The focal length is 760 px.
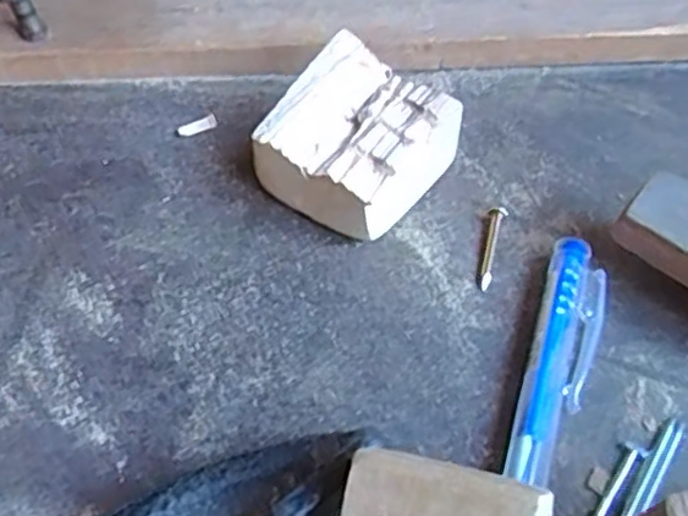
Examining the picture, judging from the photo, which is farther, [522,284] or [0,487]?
[522,284]

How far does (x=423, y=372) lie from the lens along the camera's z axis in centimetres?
17.6

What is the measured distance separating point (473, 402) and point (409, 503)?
2.05 inches

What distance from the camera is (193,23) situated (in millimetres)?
229

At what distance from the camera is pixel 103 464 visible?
163 mm

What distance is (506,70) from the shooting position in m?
0.233

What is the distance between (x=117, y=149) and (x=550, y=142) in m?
0.123

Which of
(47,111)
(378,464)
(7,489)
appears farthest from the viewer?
(47,111)

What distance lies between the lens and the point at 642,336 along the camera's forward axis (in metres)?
0.180

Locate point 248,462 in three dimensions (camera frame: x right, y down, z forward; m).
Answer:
(-0.018, 0.040, 0.147)

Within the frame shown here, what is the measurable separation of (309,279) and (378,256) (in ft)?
0.061

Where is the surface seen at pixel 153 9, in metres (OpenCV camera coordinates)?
(-0.059, -0.077, 0.235)

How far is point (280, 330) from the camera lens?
0.182 meters

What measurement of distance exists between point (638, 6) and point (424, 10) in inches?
2.56

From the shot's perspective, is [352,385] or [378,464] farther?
[352,385]

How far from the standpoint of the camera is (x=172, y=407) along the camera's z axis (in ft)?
0.561

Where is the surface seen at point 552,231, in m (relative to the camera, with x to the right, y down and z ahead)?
(0.054, -0.007, 0.198)

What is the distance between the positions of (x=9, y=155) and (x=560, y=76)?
163 mm

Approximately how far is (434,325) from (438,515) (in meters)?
0.067

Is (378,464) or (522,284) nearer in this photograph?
(378,464)

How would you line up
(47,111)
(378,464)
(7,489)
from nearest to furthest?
(378,464) < (7,489) < (47,111)

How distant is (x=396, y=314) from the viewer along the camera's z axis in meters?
0.184

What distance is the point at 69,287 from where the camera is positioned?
0.620 feet
